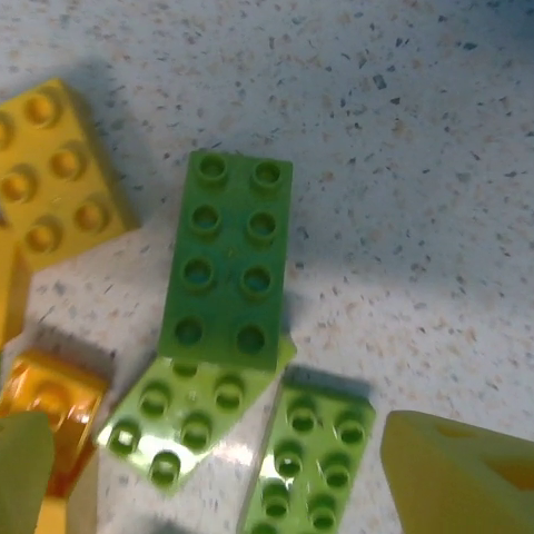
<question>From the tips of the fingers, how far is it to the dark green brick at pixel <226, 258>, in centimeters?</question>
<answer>5 cm.</answer>
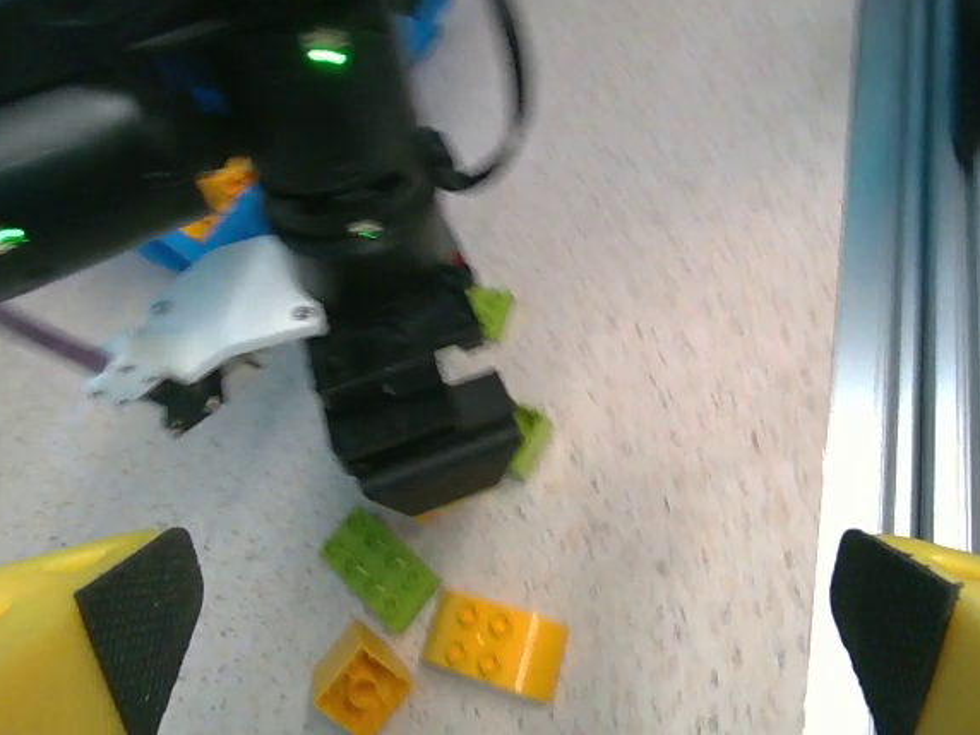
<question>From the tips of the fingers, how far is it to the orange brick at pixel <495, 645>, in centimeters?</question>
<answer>22 cm.</answer>
